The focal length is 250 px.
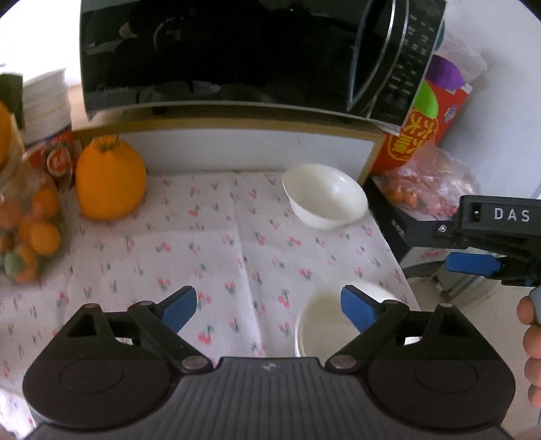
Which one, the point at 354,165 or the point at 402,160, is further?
the point at 402,160

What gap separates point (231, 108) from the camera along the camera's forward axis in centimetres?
35.2

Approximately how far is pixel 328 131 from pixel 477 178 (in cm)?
52.8

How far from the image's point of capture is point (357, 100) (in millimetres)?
294

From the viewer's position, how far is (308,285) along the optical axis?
27.4 cm

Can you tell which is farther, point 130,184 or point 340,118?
point 340,118

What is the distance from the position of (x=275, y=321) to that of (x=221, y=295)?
0.193ft

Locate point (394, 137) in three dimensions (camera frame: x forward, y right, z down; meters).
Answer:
(0.546, 0.318, -0.232)

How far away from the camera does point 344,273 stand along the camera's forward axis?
0.962 ft

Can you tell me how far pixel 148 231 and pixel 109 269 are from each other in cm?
7.0

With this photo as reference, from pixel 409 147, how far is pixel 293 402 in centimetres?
70.1

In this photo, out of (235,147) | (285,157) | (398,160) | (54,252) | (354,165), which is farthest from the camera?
(398,160)

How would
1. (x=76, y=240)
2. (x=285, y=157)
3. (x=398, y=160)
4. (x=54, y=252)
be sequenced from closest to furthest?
(x=54, y=252), (x=76, y=240), (x=285, y=157), (x=398, y=160)

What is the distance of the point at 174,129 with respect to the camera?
12.71 inches

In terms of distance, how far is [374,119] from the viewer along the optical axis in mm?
328

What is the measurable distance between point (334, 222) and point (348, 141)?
196 millimetres

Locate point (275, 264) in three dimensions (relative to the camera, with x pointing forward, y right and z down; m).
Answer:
(0.285, 0.008, 0.039)

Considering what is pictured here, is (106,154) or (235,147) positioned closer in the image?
(106,154)

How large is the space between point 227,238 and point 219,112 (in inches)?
7.46

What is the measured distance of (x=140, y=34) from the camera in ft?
0.587

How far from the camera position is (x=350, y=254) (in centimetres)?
31.4

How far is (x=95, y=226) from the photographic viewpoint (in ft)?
0.860

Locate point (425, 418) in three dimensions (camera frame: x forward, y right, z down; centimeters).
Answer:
(3.3, 3.3, 3.9)
